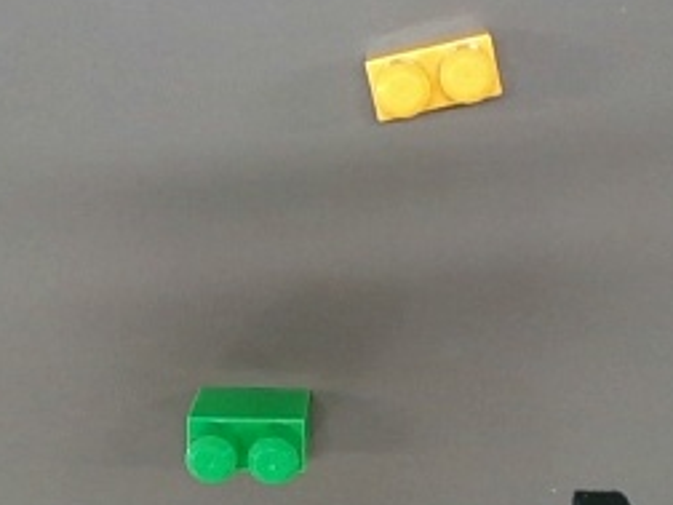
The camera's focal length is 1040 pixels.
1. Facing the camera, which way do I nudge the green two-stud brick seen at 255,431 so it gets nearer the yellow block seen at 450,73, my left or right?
left
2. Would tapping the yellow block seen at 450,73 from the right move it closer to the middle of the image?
yes
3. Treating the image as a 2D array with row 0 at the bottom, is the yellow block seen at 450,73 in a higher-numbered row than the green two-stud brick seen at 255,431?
yes
